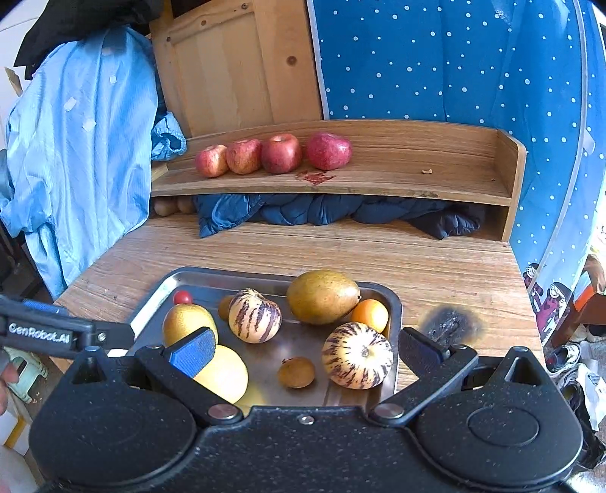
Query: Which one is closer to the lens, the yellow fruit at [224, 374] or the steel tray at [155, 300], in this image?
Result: the yellow fruit
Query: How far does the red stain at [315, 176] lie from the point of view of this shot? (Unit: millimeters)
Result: ~418 millimeters
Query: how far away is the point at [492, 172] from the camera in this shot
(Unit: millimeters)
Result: ~359 millimeters
